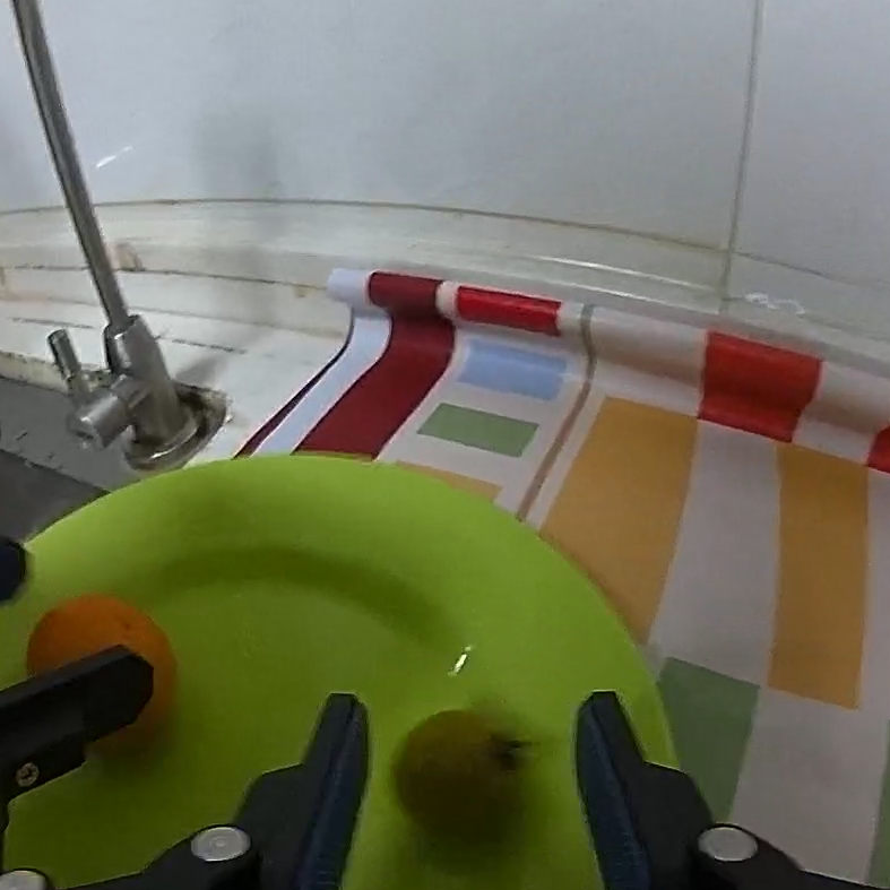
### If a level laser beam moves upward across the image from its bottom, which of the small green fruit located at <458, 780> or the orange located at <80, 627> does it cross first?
the small green fruit

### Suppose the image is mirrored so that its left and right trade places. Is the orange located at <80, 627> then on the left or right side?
right

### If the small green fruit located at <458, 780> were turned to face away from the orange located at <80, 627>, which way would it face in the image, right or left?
right

